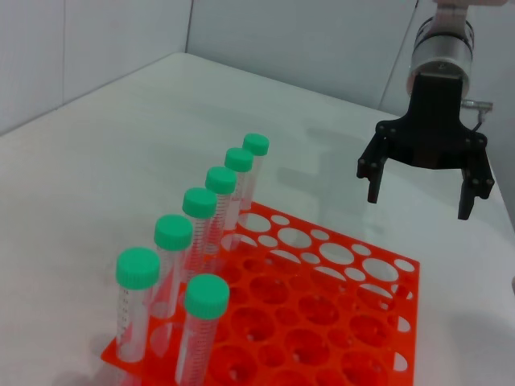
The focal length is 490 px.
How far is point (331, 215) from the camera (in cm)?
55.9
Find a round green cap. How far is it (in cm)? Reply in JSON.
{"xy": [206, 301], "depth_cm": 23.0}
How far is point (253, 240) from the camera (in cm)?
39.0
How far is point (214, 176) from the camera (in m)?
0.330
